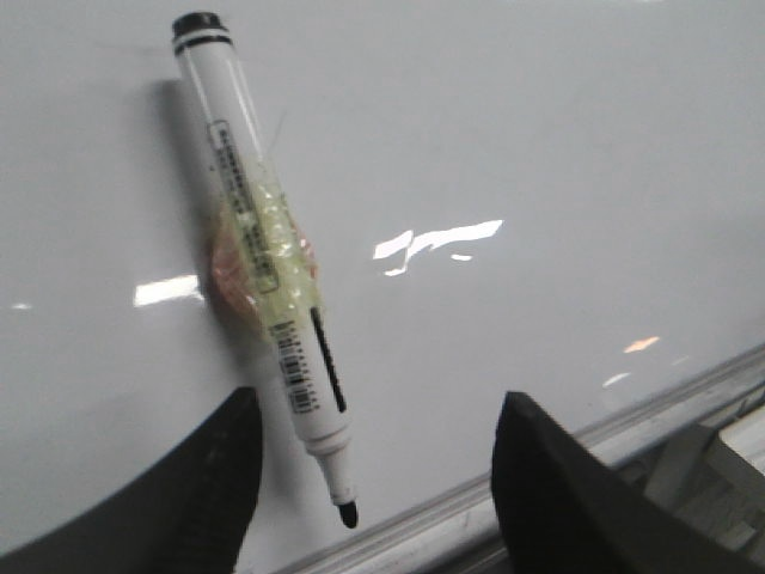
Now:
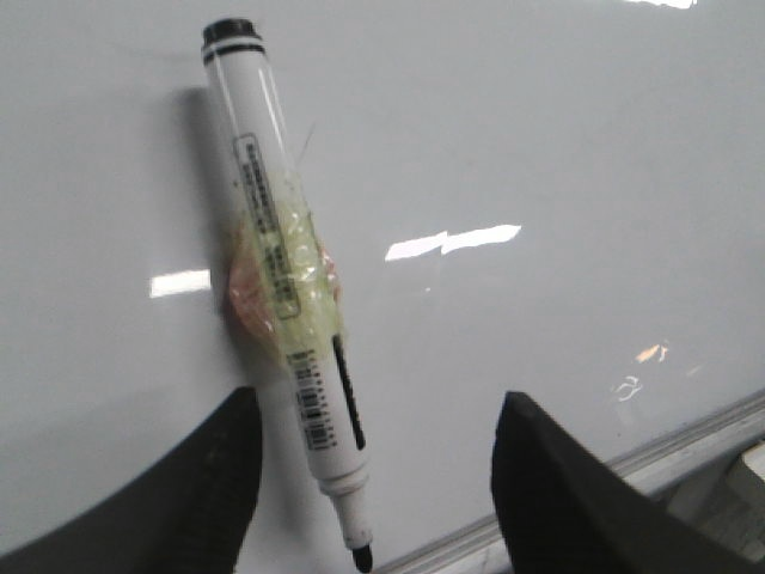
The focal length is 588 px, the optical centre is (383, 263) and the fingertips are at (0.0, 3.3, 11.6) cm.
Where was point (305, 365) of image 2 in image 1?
[286, 335]
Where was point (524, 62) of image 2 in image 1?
[489, 56]
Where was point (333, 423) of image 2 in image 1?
[315, 388]
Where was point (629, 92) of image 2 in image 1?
[589, 82]
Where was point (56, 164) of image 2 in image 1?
[42, 155]
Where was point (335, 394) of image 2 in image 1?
[315, 360]
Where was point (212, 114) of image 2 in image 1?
[185, 104]
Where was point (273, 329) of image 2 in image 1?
[255, 304]
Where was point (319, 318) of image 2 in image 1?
[297, 291]
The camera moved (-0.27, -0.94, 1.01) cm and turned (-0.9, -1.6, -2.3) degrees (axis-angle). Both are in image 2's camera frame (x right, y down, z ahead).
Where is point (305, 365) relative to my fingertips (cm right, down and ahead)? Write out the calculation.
Match in image 1: (286, 335)
Lens distortion: small
With the camera's turn undone = (286, 335) rotated by (0.9, 1.6, 2.3) degrees = (300, 322)
Disparity in y = 322 - 365 = -43 px
Pixels from centre = 322 - 263 = 59 px
Depth = (focal length · move down - pixels from centre · move ahead) / disparity = (588 · (-0.94) - 59 · 1.01) / (-43) = (-552.72 - 59.59) / (-43) = -612.31 / (-43) = 14.2 cm
Right of the camera = (x - centre x) · depth / focal length = (305 - 383) · 14.2 / 588 = -1.9 cm
Down from the camera = (y - centre y) · depth / focal length = (365 - 263) · 14.2 / 588 = 2.5 cm
From the fingertips = (right, down, depth) - fingertips = (-1.9, 2.5, 14.2) - (0.0, 3.3, 11.6) = (-1.9, -0.8, 2.6) cm
Between the fingers? no
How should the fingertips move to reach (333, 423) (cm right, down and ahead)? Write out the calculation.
Match in image 1: (315, 388)
Lens distortion: small
With the camera's turn undone = (315, 388) rotated by (0.9, 1.6, 2.3) degrees = (327, 376)
Disparity in y = 376 - 423 = -47 px
Pixels from centre = 376 - 263 = 113 px
Depth = (focal length · move down - pixels from centre · move ahead) / disparity = (588 · (-0.94) - 113 · 1.01) / (-47) = (-552.72 - 114.13) / (-47) = -666.85 / (-47) = 14.2 cm
Right of the camera = (x - centre x) · depth / focal length = (333 - 383) · 14.2 / 588 = -1.2 cm
Down from the camera = (y - centre y) · depth / focal length = (423 - 263) · 14.2 / 588 = 3.9 cm
From the fingertips = (right, down, depth) - fingertips = (-1.2, 3.9, 14.2) - (0.0, 3.3, 11.6) = (-1.2, 0.6, 2.6) cm
Between the fingers? no
